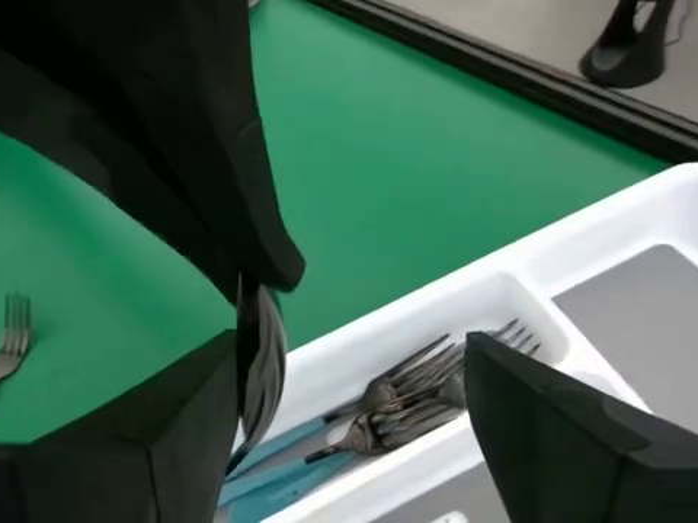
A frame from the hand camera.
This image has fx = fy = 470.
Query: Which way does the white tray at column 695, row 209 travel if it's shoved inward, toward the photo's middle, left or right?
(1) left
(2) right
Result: 1
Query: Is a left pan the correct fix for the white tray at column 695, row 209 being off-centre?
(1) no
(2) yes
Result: 1
